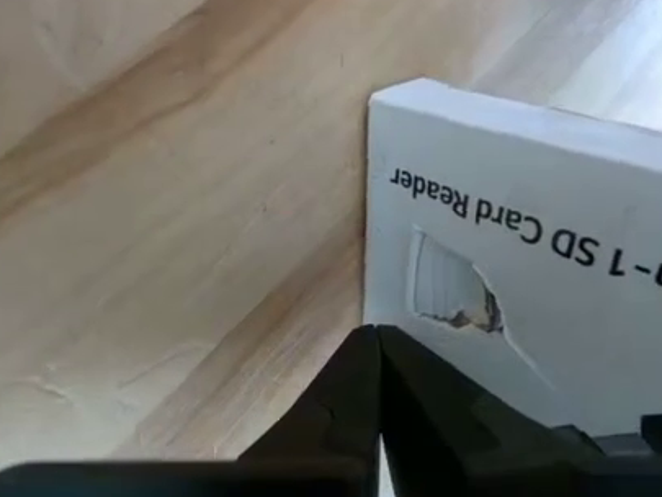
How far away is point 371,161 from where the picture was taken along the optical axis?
0.10 metres

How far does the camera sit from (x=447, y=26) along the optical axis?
102 mm

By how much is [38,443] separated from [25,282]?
1.00 inches

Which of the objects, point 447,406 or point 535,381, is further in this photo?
point 535,381

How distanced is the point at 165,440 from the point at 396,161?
63mm

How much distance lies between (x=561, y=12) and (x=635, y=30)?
46 mm

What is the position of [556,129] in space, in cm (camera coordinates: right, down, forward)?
(3.5, -1.8, 8.3)

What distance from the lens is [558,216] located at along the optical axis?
82mm

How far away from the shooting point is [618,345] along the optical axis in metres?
0.08

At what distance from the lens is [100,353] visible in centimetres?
7.6

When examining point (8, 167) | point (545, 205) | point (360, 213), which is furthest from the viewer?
point (360, 213)

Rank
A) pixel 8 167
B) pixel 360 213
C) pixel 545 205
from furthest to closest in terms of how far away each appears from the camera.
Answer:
pixel 360 213
pixel 545 205
pixel 8 167

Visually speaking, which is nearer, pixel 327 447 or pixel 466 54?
pixel 327 447

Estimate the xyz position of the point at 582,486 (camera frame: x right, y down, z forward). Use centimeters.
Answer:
(1.7, 1.6, 3.6)

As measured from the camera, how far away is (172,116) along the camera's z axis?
71 mm

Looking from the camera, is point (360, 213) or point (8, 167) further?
point (360, 213)

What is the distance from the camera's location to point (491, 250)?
0.09m

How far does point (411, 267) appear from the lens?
103 mm

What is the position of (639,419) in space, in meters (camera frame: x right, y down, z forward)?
(0.049, 0.027, 0.084)

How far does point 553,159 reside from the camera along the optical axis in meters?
0.08
